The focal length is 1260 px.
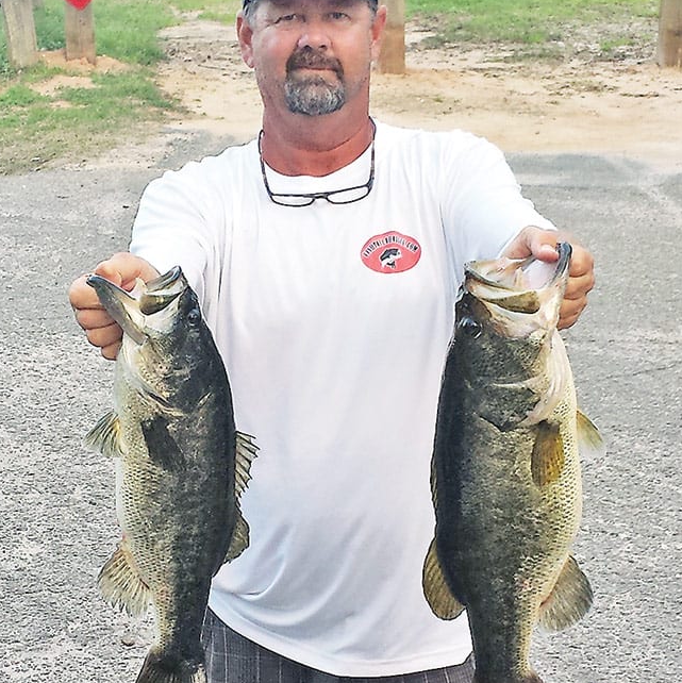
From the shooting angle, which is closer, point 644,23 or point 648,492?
point 648,492

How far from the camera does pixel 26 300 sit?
7.69 m

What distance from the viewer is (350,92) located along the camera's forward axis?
265cm

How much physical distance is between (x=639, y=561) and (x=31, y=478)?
256 cm

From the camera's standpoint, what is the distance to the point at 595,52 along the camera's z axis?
16411mm

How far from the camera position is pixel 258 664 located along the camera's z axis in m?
2.68

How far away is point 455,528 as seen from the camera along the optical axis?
7.45 ft

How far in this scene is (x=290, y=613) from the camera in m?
2.63

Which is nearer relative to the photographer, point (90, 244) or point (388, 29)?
point (90, 244)

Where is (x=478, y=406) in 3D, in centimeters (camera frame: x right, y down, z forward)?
(23, 11, 215)

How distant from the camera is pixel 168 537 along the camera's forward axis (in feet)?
7.50

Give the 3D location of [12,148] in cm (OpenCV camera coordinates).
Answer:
(-303, -178, 1154)

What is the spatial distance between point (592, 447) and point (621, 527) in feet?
9.22

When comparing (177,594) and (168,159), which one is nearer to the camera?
(177,594)

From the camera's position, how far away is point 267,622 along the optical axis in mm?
2650

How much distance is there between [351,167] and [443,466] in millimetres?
767

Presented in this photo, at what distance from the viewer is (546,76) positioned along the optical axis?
49.7 feet

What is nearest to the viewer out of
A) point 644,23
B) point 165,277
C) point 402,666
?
point 165,277

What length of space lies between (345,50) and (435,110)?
1080cm

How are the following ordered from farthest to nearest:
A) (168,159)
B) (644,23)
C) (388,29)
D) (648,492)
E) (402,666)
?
(644,23)
(388,29)
(168,159)
(648,492)
(402,666)

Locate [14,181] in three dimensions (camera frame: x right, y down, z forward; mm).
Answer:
(-2750, -1348, 10561)

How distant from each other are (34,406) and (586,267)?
4452 millimetres

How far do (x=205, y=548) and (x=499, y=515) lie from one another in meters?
0.54
